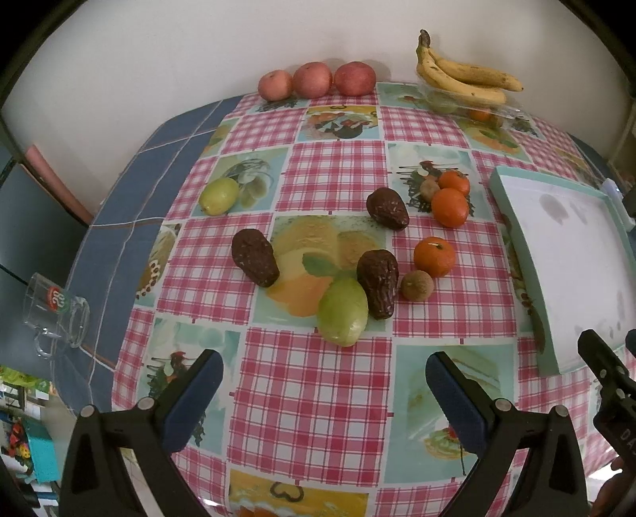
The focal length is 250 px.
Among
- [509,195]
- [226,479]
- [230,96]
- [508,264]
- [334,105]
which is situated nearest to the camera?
[226,479]

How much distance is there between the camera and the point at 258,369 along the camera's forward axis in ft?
0.624

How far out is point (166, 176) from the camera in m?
0.335

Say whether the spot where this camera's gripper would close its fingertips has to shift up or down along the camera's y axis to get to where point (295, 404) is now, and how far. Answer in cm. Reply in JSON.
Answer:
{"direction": "down", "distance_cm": 6.3}

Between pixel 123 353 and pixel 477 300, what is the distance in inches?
15.06

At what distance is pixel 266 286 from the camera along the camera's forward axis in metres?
0.215

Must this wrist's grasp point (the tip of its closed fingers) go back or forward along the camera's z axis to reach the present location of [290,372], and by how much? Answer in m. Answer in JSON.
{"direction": "forward", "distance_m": 0.056}

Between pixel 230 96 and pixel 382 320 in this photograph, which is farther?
pixel 230 96

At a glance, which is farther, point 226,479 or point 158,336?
point 158,336

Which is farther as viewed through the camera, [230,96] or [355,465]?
[230,96]

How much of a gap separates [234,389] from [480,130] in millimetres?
483

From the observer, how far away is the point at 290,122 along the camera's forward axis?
0.327 metres

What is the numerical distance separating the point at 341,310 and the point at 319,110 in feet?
1.146

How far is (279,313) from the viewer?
0.209 metres

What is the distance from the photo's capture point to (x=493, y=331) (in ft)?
0.572

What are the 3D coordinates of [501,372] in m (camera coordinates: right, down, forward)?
(0.156, 0.080, 0.158)

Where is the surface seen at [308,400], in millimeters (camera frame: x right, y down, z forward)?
(-11, 94, 174)

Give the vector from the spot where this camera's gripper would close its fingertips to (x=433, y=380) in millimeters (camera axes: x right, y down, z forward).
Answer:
(48, 9, -38)

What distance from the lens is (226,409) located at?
0.175 meters

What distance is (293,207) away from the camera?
0.841 ft

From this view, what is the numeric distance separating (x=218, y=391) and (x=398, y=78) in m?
0.615

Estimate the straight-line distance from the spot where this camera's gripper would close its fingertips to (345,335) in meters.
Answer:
0.039

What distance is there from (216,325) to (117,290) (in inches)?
7.46

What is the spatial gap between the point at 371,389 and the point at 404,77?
56.9 cm

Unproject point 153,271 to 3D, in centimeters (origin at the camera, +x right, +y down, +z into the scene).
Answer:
(-21.1, -1.1, 25.2)

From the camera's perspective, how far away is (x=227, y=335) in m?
0.207

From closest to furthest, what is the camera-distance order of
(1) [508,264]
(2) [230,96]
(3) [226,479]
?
(3) [226,479], (1) [508,264], (2) [230,96]
